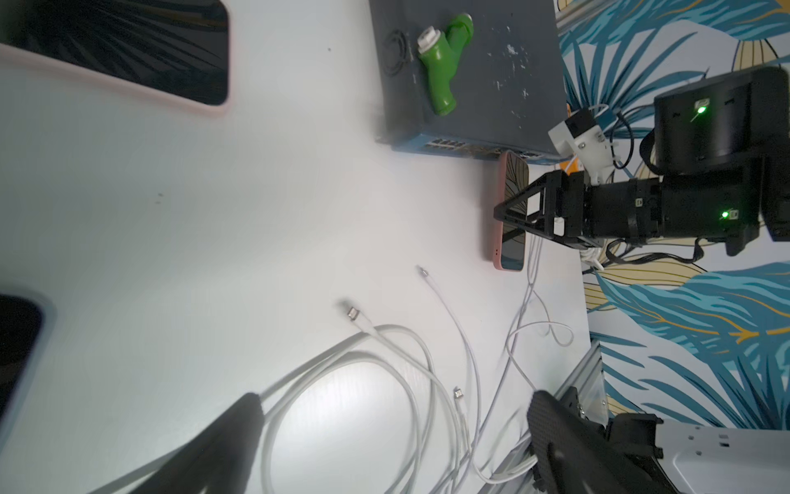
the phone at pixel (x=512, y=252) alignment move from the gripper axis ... right: 6.4 inches, then down: 3.6 inches
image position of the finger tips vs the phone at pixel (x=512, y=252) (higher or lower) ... lower
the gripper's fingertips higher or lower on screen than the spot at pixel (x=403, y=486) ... higher
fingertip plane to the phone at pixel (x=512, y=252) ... 10.7 inches
